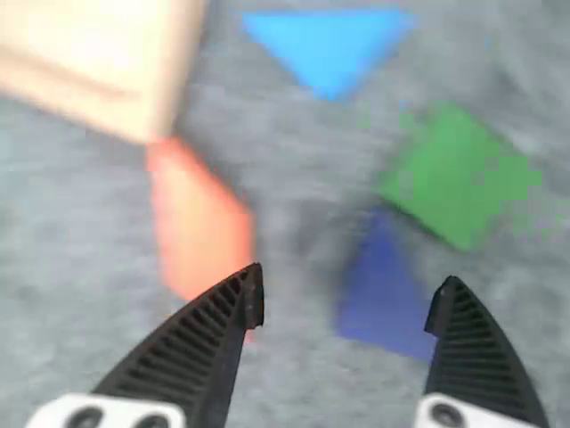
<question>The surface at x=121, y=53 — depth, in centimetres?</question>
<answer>12.1</answer>
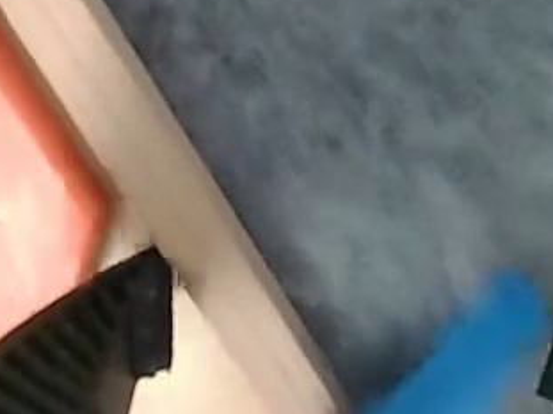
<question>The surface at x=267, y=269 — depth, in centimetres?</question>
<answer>12.4</answer>
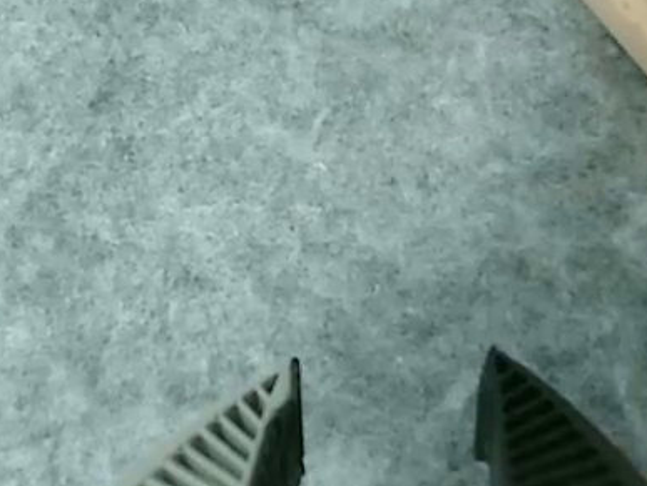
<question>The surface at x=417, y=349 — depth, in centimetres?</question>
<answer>14.1</answer>
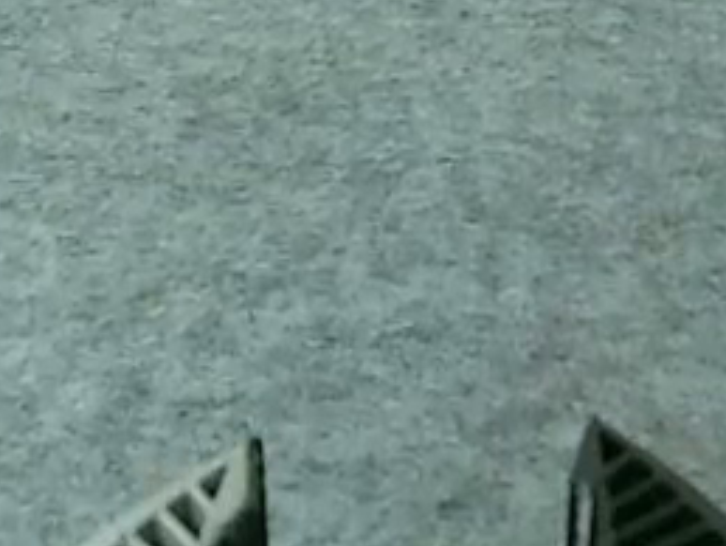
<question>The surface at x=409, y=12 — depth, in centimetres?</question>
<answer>34.5</answer>
